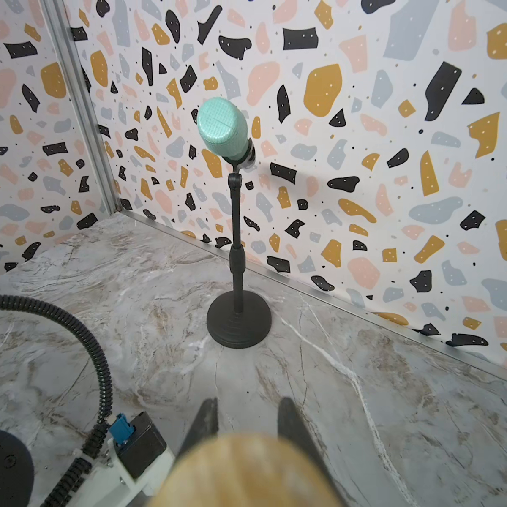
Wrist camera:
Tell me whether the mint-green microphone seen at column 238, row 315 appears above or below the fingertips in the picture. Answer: above
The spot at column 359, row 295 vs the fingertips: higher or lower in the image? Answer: higher
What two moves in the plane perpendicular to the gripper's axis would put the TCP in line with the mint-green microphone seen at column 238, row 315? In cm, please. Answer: left 2.0 cm, down 22.3 cm
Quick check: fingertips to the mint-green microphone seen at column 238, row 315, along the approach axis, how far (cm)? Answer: 33.1 cm
